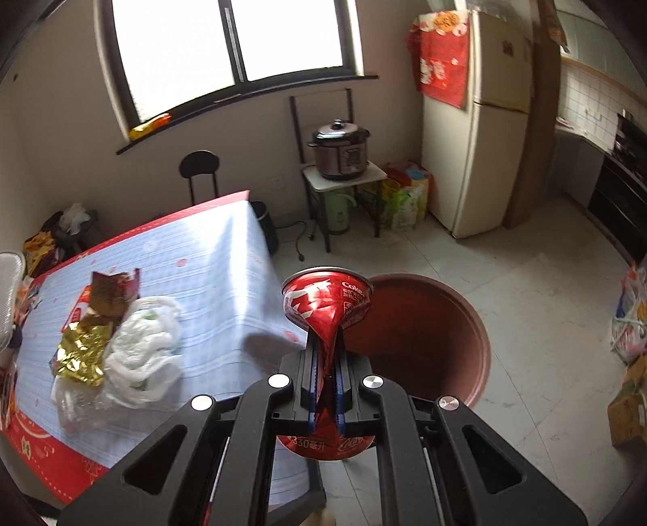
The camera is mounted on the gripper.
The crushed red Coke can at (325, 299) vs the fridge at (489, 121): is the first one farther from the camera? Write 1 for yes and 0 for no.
0
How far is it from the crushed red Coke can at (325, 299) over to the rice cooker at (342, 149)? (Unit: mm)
approx. 1096mm
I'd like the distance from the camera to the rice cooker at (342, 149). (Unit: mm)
approx. 1047mm
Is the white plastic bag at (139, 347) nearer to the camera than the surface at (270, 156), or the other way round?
the white plastic bag at (139, 347)
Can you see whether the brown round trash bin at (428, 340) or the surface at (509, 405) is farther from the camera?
the surface at (509, 405)
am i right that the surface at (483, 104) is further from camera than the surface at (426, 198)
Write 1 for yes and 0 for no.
0
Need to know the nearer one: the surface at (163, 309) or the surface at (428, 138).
the surface at (163, 309)
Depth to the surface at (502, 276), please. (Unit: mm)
approx. 1172mm
